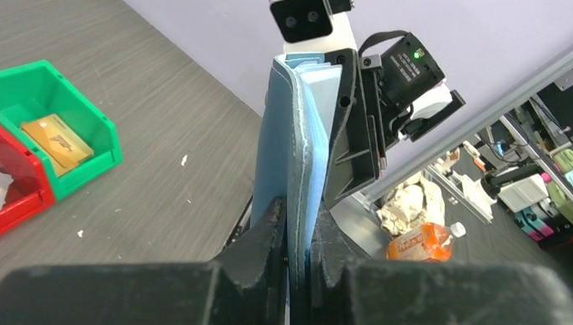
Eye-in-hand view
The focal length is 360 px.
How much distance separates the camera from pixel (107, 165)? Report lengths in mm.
roughly 565 millimeters

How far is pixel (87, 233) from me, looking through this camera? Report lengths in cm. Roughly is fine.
roughly 52 centimeters

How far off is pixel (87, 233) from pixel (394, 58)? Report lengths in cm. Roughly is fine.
roughly 47 centimeters

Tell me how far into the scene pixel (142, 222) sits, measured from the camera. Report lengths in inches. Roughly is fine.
roughly 23 inches

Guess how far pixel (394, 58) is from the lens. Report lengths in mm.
roughly 318 millimeters

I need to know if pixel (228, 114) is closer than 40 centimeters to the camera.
no

